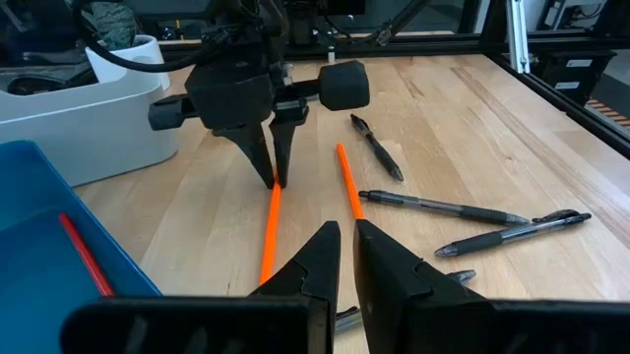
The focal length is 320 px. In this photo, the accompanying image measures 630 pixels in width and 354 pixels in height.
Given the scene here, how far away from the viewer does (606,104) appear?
2217 mm

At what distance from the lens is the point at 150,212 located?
0.287 metres

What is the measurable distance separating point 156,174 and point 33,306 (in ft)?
0.498

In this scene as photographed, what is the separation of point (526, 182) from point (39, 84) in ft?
2.146

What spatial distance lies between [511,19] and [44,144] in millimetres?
681

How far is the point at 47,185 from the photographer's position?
0.280 meters

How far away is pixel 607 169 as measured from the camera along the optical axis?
0.321 meters

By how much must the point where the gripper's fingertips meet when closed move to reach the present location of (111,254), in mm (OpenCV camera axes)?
(-138, 27, 86)

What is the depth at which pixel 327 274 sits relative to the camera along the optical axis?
2.63 inches

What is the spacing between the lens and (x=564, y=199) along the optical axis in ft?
0.944

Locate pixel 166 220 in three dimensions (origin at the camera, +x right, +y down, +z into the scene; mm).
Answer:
(-132, 36, 278)

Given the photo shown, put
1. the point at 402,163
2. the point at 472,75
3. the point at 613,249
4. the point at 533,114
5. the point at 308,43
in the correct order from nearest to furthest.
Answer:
the point at 613,249 → the point at 402,163 → the point at 533,114 → the point at 472,75 → the point at 308,43

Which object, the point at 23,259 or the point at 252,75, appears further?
the point at 23,259

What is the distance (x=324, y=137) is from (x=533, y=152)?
23.3 centimetres

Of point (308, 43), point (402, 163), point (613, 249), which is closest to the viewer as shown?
point (613, 249)

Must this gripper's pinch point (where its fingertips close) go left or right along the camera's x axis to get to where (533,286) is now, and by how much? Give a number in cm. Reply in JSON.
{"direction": "right", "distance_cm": 13.8}

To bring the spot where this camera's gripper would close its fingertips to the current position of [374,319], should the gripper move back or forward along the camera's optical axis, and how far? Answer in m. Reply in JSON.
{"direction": "back", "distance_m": 0.031}

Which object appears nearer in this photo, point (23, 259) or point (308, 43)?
point (23, 259)

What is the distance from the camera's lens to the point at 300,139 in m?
0.381

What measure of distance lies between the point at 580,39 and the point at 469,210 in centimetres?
58.5

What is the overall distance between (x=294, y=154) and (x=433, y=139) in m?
0.164

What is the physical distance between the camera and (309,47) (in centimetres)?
60.3

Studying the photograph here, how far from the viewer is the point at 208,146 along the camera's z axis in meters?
0.374

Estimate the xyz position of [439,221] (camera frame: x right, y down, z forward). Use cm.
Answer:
(10.3, 3.5, 26.9)

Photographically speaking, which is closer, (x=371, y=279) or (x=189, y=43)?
(x=371, y=279)

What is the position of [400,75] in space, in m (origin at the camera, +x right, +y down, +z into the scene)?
(0.139, -0.178, 0.539)

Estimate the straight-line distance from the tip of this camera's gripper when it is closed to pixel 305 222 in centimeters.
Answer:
16.5
